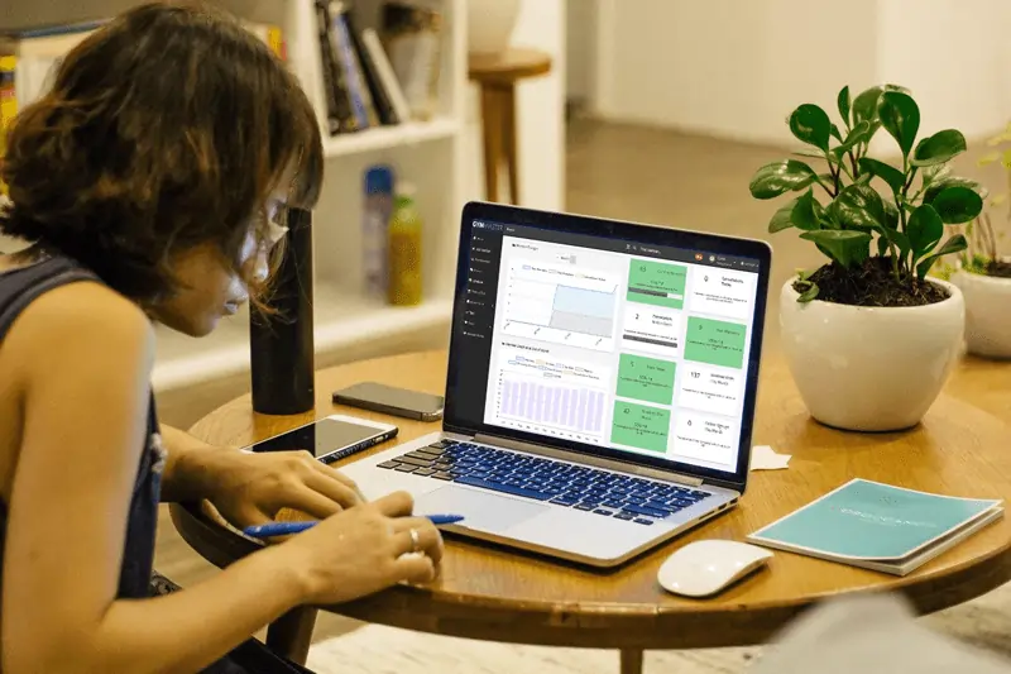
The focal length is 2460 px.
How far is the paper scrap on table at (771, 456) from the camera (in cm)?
227.8
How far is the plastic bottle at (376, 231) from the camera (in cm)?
446.1
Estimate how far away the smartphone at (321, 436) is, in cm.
231.9
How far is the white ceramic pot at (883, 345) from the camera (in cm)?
232.7
